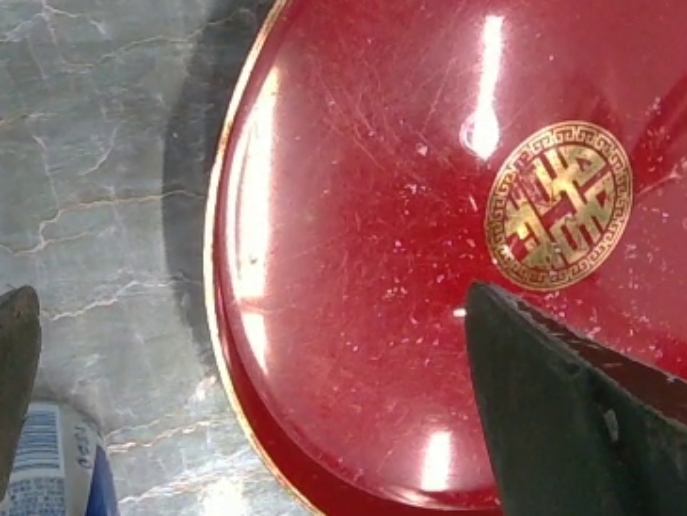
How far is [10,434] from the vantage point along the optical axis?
0.426 ft

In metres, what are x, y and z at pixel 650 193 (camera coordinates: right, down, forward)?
(0.127, -0.028, 0.321)

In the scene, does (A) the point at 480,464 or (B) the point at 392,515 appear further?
(A) the point at 480,464

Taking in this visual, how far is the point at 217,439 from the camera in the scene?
283 mm

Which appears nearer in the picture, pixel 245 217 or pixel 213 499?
pixel 245 217

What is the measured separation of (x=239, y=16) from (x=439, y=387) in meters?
0.17

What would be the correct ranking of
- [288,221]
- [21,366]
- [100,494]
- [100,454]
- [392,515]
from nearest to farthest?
[21,366] → [100,494] → [100,454] → [288,221] → [392,515]

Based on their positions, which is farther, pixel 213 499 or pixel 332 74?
pixel 213 499

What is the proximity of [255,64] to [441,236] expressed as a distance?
10.8 centimetres

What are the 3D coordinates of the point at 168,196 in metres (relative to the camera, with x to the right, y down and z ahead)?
(-0.059, -0.021, 0.243)

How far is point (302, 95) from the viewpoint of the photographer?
246 millimetres

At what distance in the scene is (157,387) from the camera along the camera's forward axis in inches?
10.44

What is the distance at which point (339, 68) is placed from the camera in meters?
0.25

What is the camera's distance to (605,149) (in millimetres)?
304

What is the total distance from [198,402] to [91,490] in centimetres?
6.6

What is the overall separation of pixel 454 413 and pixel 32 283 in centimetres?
17.9

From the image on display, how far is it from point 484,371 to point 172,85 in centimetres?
14.3

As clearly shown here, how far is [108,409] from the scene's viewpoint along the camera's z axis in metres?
0.26

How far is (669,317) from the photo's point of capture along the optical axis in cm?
35.1

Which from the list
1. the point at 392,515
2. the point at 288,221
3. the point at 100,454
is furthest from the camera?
the point at 392,515

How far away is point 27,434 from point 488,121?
193 millimetres

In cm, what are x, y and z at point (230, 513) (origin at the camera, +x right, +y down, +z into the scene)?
(-4.5, 10.1, 29.6)

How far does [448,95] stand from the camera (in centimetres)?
26.8
